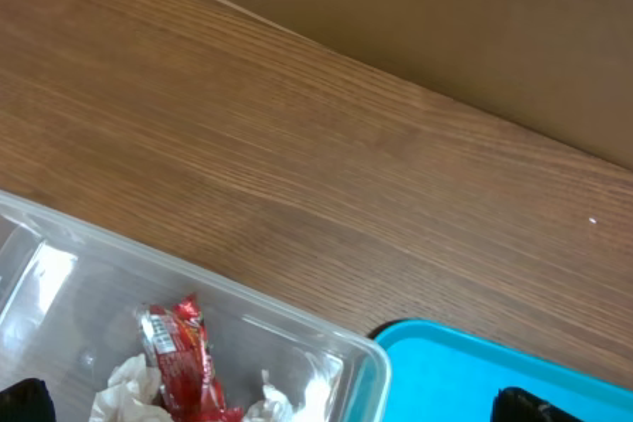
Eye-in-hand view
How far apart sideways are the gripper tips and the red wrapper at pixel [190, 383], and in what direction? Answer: 6.3 centimetres to the left
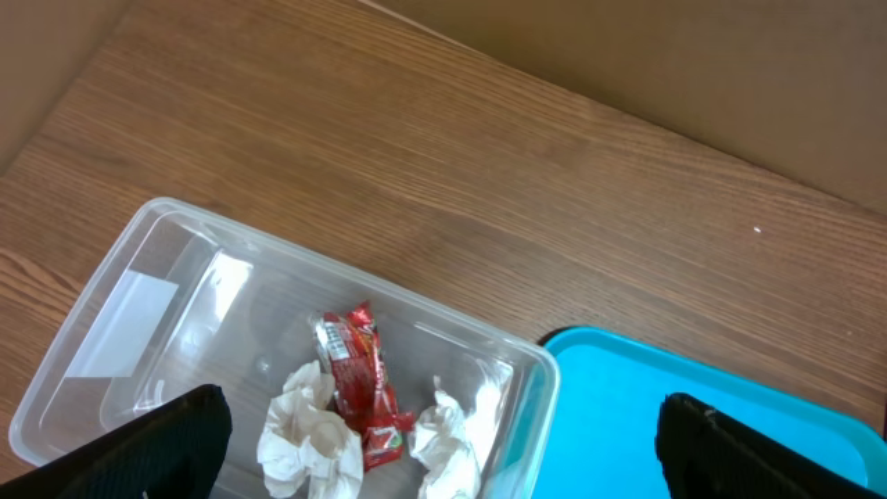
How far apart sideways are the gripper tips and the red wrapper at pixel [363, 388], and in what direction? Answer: 6.3 centimetres to the left
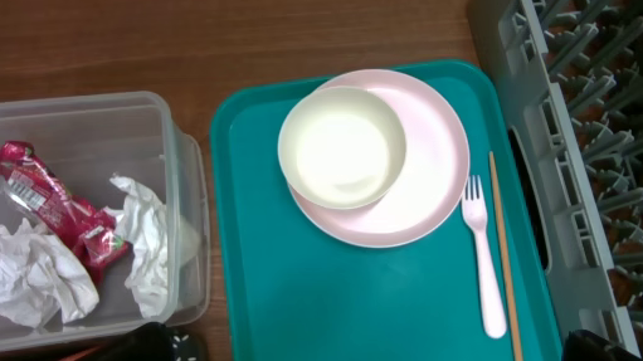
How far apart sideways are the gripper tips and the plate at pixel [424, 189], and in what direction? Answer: 5.7 centimetres to the right
